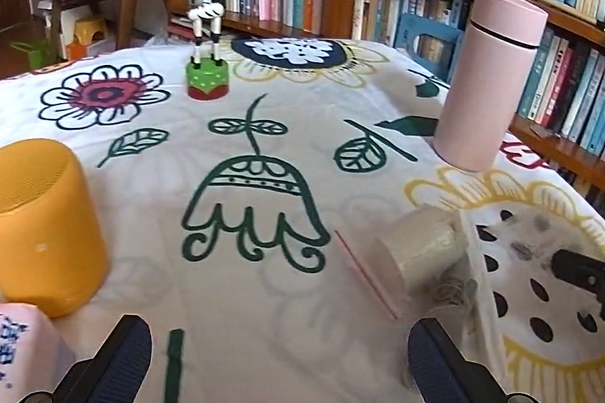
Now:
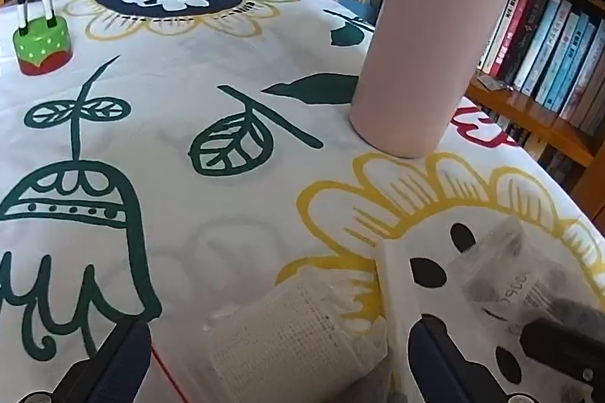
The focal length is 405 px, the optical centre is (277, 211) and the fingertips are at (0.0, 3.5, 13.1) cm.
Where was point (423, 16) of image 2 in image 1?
[480, 78]
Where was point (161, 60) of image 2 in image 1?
[299, 99]
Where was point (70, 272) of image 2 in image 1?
[268, 215]
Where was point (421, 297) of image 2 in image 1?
[482, 244]
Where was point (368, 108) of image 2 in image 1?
[444, 139]
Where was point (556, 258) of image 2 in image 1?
[574, 237]
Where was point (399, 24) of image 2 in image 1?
[465, 85]
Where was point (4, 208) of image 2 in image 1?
[210, 178]
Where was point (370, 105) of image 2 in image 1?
[446, 137]
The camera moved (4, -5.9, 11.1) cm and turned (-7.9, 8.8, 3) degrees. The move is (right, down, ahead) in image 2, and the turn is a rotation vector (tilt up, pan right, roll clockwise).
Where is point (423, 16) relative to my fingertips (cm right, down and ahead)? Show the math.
Match in image 1: (480, 78)
Lens distortion: too large to triangulate
Depth ≈ 17.6 cm
Right of the camera ≈ 7.3 cm
Down from the camera ≈ -9.8 cm
Offset = (right, down, depth) - fingertips = (7.3, -9.8, 17.6) - (0.0, 3.5, 13.1) = (7.3, -13.3, 4.5) cm
Between the fingers? no
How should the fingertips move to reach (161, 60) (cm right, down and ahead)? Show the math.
Match in image 1: (299, 99)
Lens distortion: too large to triangulate
Depth ≈ 27.4 cm
Right of the camera ≈ -8.5 cm
Down from the camera ≈ -11.1 cm
Offset = (right, down, depth) - fingertips = (-8.5, -11.1, 27.4) - (0.0, 3.5, 13.1) = (-8.5, -14.6, 14.3) cm
Between the fingers? no
